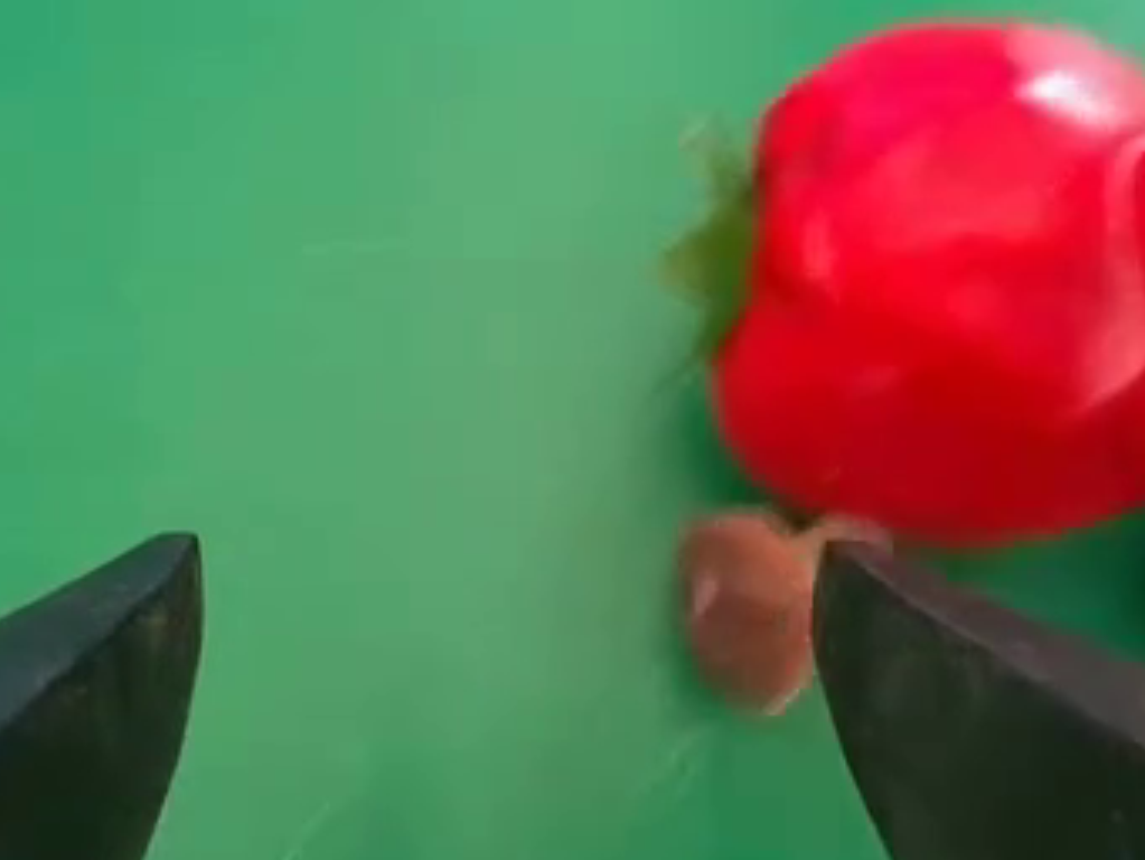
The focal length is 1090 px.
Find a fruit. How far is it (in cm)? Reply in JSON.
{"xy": [958, 273], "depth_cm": 12.1}
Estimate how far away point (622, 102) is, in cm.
20.5
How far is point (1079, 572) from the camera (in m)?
0.162
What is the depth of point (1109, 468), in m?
0.125
